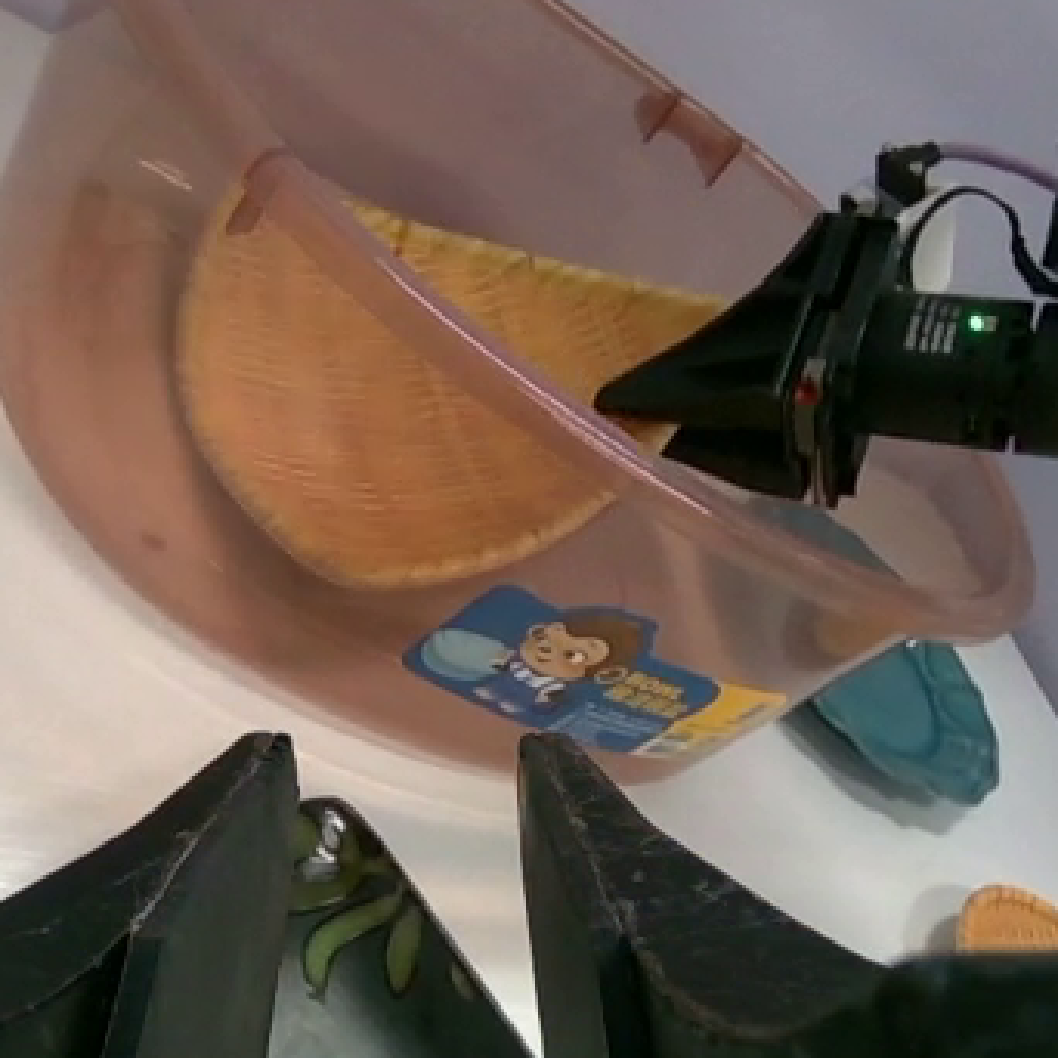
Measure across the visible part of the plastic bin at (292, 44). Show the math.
Actual span ≈ 30.2 cm
Opposite edges: (43, 69), (847, 667)
Span in the image = √((847 - 43)² + (667 - 69)²) = 1002 px
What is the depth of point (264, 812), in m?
0.128
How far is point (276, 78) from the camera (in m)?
0.522
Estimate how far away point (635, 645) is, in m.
0.361
